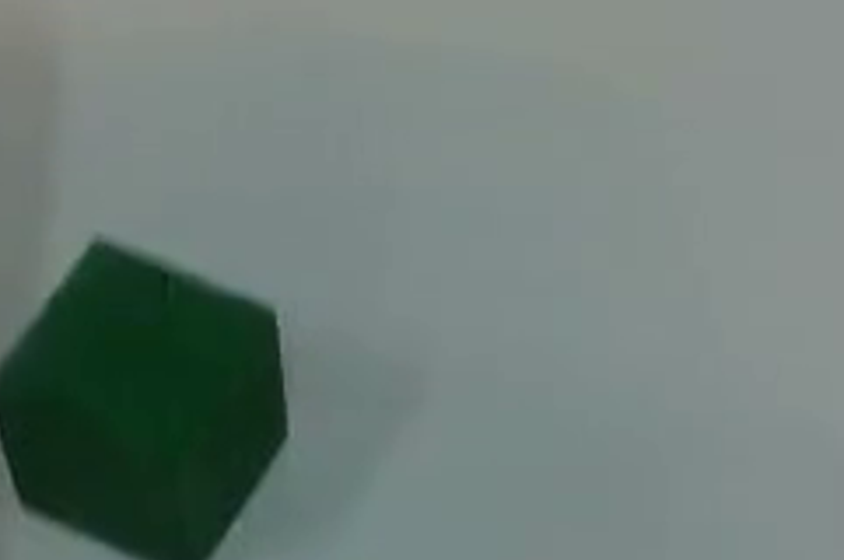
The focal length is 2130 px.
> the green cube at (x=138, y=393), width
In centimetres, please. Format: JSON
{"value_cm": 6.6}
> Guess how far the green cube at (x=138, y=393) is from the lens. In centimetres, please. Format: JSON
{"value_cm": 47.4}
